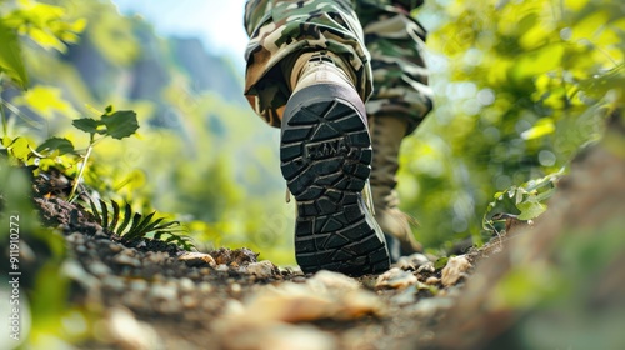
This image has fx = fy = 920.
Please tell me the depth of the rock seen at (313, 301) as seen from the camera. Use feet. Roughly is fine.
The rock seen at (313, 301) sits about 3 feet away.

Estimate the real-world distance between the green foliage seen at (138, 224) and the rock seen at (313, 301). Use feet. Roughly is fine.
Close to 2 feet.

How far back from the lens is the green foliage seen at (138, 224)? Use feet. Roughly is fine.
Maybe 5 feet.

Nearer to camera: the hiking boot seen at (330, 170), or the spot at (616, 268)?
That's the spot at (616, 268).

